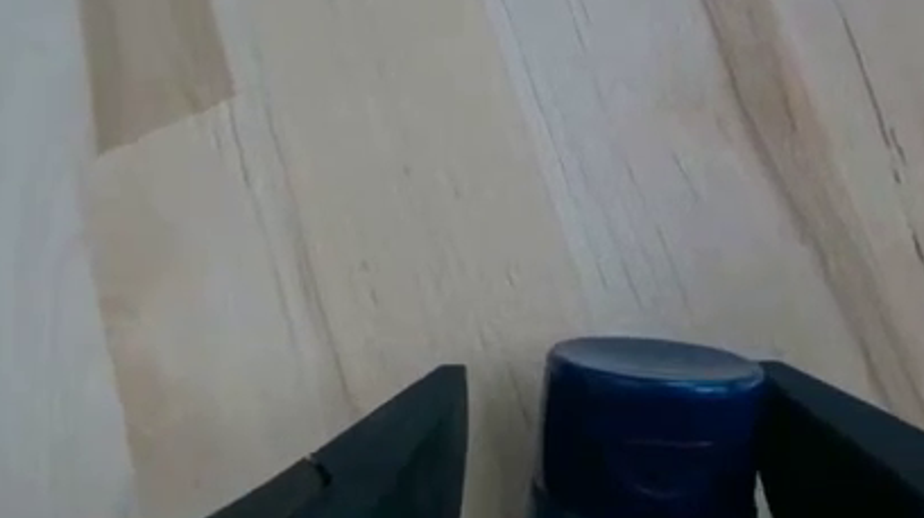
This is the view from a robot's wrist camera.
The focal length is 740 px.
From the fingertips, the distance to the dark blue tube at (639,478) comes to 0.025 m.
